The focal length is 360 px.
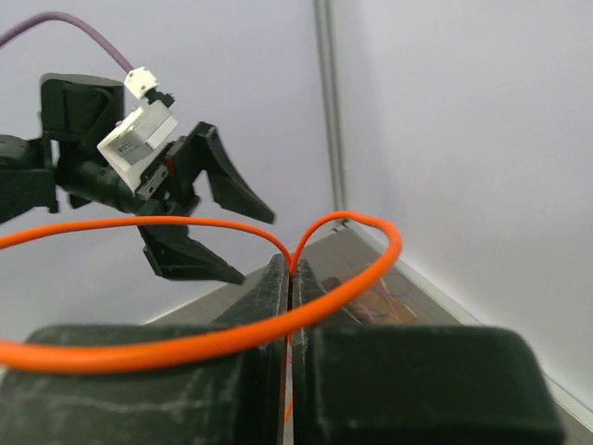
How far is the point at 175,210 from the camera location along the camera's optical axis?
0.36 m

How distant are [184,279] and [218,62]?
457 millimetres

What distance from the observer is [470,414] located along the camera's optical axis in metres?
0.03

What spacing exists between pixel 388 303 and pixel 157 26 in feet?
2.07

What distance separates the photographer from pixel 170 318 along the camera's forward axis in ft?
2.54

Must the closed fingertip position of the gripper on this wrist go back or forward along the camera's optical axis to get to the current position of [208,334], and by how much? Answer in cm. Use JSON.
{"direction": "back", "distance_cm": 11.5}

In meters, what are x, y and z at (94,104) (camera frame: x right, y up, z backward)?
(-0.171, 0.099, -0.303)

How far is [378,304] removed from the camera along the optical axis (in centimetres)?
70.0

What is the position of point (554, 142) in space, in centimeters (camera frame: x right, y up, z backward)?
(30.5, 9.5, -42.6)

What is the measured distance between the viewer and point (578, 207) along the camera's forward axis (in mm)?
432

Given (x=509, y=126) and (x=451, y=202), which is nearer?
(x=509, y=126)

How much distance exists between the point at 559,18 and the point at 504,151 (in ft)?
0.54

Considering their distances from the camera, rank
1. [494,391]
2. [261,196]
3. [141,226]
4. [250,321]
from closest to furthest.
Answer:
1. [494,391]
2. [250,321]
3. [141,226]
4. [261,196]

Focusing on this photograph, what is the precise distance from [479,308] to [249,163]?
538mm

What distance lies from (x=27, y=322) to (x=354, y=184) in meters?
0.76

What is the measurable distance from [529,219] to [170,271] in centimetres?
47.0

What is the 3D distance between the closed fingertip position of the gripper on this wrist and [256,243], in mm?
759

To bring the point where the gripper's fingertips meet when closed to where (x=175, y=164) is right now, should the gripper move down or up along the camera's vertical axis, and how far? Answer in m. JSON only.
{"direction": "up", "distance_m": 0.071}

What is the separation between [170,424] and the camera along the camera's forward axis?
0.03m

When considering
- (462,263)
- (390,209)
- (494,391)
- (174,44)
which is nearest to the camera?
(494,391)

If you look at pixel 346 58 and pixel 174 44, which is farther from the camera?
pixel 346 58

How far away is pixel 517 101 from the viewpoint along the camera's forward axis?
1.461 feet

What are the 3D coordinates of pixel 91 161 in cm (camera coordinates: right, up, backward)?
(-19.2, 5.6, -33.4)

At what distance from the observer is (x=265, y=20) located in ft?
2.17

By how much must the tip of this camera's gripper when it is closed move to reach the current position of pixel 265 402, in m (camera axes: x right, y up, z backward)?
(-0.003, -0.012, 0.090)

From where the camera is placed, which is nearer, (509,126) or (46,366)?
(46,366)

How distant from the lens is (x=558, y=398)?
0.54m
